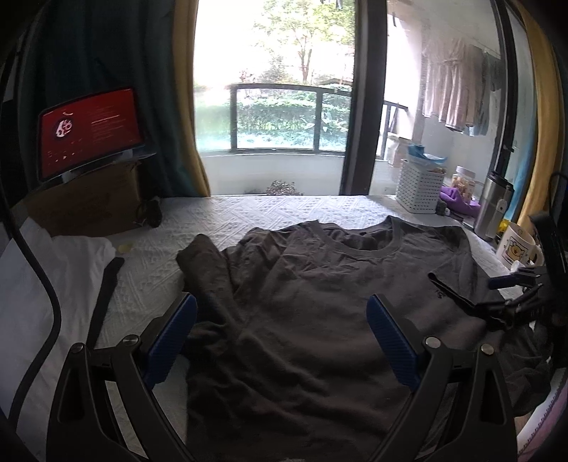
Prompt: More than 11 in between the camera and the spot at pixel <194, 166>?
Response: yes

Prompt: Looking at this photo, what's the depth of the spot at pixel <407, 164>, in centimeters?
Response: approximately 45.7 cm

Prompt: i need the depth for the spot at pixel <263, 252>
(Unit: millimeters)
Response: approximately 291 mm

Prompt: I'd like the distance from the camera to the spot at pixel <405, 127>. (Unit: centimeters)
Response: approximately 180.3 cm

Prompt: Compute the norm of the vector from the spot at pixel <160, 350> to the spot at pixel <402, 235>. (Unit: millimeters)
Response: approximately 420 mm

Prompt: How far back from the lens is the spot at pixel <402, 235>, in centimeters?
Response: approximately 37.7 cm

